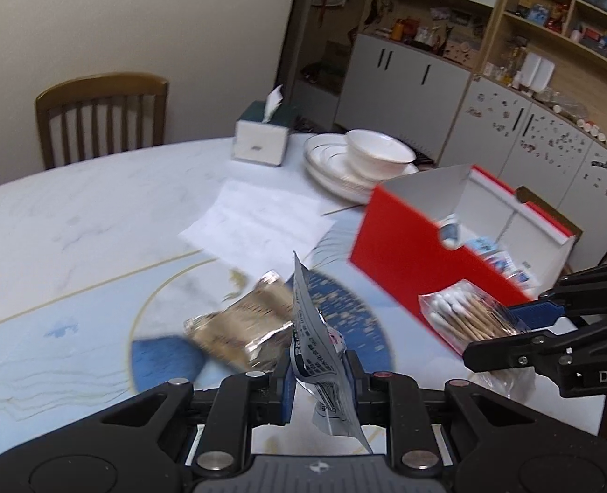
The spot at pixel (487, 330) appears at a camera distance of 178 mm.
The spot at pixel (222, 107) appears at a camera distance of 1290 mm.
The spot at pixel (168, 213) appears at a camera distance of 432 mm.
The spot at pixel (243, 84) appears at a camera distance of 1275 mm.
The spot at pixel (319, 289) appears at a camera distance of 378 mm.
